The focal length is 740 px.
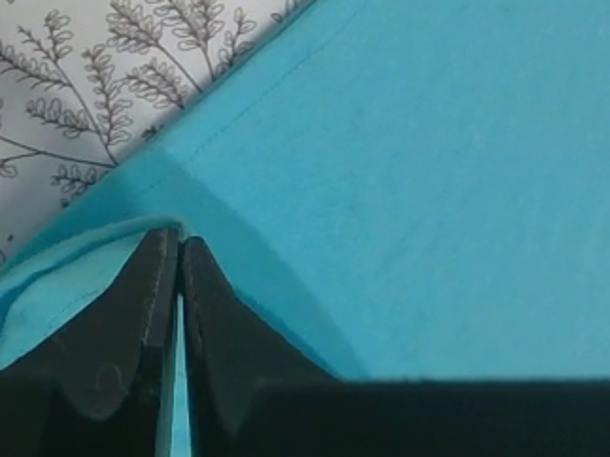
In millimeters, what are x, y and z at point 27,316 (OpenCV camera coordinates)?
(-70, 23, 182)

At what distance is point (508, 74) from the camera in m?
0.237

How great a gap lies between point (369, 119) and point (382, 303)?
75mm

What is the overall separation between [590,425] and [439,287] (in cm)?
24.4

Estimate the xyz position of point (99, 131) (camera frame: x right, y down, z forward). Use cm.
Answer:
(-4.9, -2.3, 17.3)

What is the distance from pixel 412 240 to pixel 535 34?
0.245 ft

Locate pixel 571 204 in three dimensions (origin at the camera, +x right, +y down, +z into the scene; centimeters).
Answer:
(9.7, -1.0, 29.2)

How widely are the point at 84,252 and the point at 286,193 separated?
2.41 inches

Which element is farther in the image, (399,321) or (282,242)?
(399,321)

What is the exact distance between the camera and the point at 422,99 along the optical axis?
0.223 meters

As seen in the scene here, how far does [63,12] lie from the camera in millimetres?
153

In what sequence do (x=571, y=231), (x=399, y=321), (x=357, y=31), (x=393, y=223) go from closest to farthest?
(x=357, y=31)
(x=393, y=223)
(x=399, y=321)
(x=571, y=231)

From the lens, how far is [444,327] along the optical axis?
0.292 metres

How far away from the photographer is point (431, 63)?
0.217 metres

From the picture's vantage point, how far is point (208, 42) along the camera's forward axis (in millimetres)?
176

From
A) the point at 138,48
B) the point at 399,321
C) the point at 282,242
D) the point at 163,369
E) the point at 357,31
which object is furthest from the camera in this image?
the point at 399,321

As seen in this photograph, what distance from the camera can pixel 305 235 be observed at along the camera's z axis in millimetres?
228

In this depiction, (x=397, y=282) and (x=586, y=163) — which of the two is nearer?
(x=397, y=282)

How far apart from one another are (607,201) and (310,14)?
0.168 metres

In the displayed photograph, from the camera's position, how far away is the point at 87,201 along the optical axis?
0.181 metres

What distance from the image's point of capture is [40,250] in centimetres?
18.1

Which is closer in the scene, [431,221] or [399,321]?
[431,221]

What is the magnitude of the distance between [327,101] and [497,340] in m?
0.153
